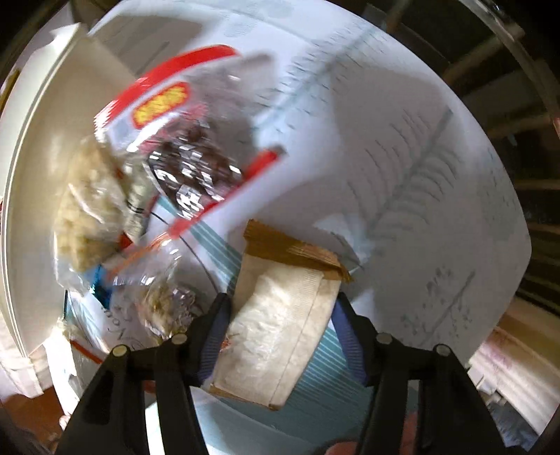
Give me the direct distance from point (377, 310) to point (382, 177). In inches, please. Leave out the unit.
3
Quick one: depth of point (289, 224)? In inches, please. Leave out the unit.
4
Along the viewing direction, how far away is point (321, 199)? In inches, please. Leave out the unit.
4
